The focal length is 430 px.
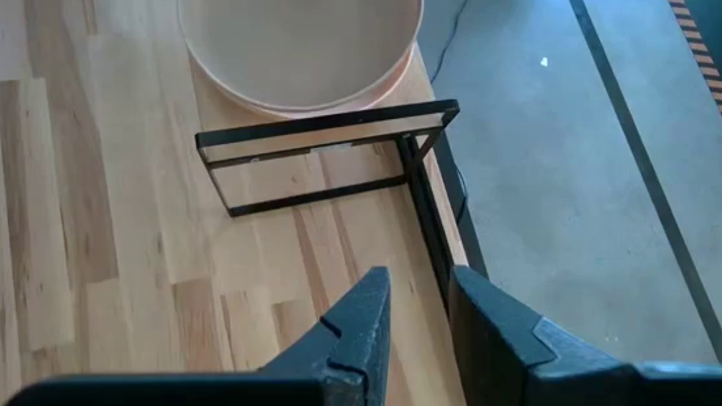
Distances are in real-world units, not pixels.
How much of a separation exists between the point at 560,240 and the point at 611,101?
666 mm

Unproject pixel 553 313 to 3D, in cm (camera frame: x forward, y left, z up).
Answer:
(137.3, -64.3, -36.8)

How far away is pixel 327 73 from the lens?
36.4 cm

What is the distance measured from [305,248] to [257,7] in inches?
9.44

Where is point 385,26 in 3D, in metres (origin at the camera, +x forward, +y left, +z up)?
(0.382, -0.022, 0.157)

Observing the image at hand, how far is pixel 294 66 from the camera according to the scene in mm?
361

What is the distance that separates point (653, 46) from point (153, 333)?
7.196 feet

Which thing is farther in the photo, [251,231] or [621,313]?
[621,313]

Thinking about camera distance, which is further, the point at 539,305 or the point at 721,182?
the point at 721,182

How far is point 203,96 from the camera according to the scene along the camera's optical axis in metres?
0.341

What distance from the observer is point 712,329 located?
145.6 cm

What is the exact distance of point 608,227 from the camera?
1.503m

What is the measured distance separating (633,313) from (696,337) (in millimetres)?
263

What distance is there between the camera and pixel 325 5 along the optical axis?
0.384 m

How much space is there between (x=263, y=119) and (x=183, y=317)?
0.222 metres

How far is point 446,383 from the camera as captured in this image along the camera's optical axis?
1.487 ft

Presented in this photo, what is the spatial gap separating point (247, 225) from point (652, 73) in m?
1.969

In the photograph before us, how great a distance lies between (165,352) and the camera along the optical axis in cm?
41.6

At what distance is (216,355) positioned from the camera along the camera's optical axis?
423 mm

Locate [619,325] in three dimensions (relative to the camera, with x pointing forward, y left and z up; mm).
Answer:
(1399, -888, -420)

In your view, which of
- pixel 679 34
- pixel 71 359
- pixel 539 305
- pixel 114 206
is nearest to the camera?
pixel 71 359

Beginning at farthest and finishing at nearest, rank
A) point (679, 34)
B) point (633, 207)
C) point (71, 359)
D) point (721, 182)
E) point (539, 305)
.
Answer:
1. point (679, 34)
2. point (721, 182)
3. point (633, 207)
4. point (539, 305)
5. point (71, 359)

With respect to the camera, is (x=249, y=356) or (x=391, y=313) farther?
(x=391, y=313)
